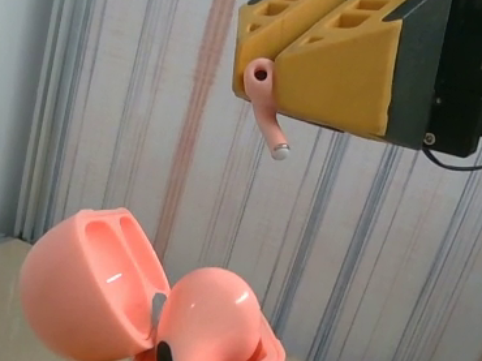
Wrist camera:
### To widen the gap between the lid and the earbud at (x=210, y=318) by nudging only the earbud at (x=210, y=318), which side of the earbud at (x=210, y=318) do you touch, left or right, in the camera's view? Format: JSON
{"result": "left"}

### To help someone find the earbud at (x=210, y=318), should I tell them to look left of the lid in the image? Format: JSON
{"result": "no"}

